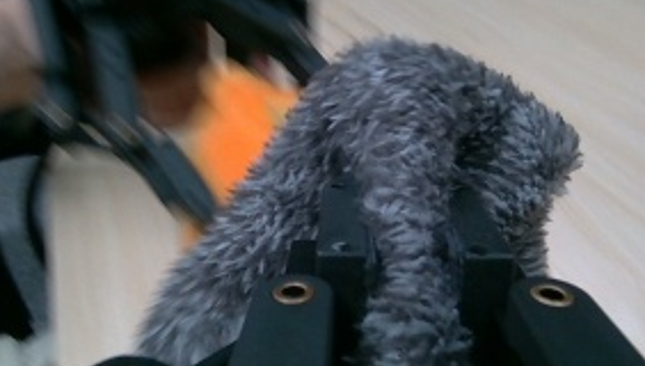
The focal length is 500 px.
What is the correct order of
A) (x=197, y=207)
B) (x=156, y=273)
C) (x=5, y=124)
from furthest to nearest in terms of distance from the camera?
1. (x=5, y=124)
2. (x=156, y=273)
3. (x=197, y=207)

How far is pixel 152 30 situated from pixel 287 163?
135 mm

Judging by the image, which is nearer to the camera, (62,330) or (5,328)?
(62,330)

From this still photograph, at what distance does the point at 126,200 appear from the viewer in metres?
0.320

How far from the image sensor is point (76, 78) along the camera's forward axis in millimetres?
177

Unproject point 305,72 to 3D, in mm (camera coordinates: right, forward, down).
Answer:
(-6, 183, -41)

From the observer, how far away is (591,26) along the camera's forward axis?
0.390 metres

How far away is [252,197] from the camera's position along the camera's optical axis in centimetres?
9.0

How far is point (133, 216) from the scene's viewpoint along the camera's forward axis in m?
0.307

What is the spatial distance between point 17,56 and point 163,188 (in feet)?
0.570

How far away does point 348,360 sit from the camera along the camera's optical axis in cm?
7.4

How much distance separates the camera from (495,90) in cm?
9.1

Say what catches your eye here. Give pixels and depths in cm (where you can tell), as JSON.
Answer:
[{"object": "toy", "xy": [241, 117]}, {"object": "cloth", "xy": [417, 186], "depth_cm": 8.0}]

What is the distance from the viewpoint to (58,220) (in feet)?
1.036

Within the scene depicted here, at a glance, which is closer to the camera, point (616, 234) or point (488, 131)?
point (488, 131)

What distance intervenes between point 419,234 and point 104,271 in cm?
24.5

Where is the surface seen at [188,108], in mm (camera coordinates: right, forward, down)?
(-60, 227, -34)

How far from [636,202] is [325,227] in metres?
0.238
